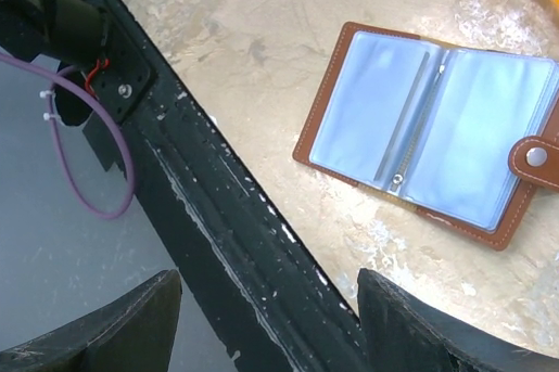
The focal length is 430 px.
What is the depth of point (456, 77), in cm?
25.0
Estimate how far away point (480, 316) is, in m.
0.256
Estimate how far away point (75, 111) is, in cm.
47.1
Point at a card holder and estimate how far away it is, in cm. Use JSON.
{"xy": [436, 123], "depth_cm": 25.6}
